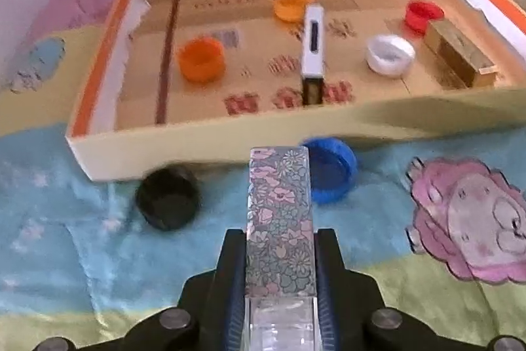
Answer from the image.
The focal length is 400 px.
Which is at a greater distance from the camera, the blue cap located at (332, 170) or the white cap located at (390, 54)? the white cap
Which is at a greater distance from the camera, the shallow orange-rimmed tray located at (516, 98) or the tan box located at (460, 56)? the tan box
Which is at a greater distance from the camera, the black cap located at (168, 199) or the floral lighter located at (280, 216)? the black cap
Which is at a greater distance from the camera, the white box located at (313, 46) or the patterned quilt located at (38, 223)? the white box
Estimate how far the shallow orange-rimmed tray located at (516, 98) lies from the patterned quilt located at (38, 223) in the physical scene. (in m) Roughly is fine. 0.27 m
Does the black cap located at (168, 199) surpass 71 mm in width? no
